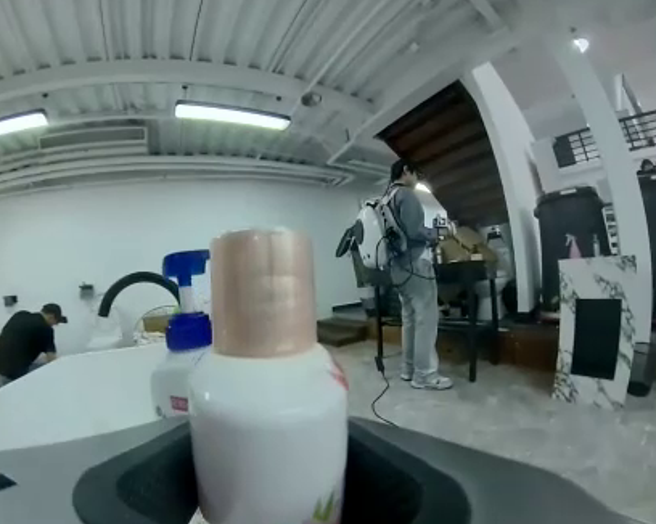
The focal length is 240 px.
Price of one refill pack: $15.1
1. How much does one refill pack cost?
$15.1
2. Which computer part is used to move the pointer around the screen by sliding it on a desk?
A mouse
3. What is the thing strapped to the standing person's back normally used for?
Carrying things
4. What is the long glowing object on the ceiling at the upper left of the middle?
A light fixture
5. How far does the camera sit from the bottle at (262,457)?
0.06 m
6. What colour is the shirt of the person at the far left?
The shirt is black.
